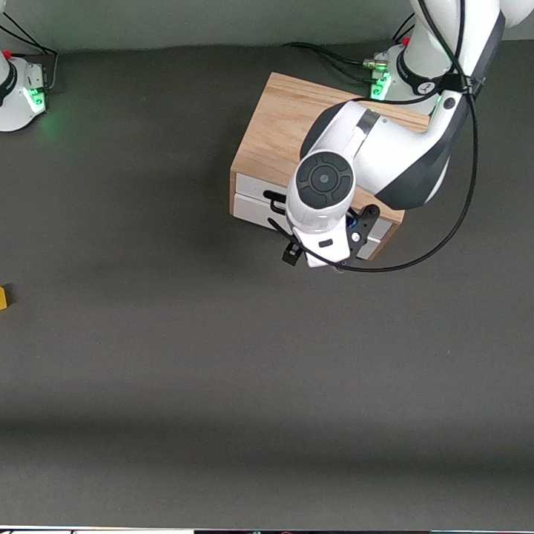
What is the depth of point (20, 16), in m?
1.255
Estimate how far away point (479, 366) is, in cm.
101.1
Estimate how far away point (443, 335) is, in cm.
103.4
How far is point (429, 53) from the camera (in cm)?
104.3
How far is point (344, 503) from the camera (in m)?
0.931
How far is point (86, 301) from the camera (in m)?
1.097
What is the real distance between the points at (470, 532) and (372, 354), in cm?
36.1
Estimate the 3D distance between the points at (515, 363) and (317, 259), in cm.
61.0
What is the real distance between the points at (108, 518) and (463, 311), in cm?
85.3
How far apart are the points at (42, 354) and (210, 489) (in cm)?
45.0
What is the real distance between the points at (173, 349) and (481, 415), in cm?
63.9
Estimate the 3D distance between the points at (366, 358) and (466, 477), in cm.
28.3
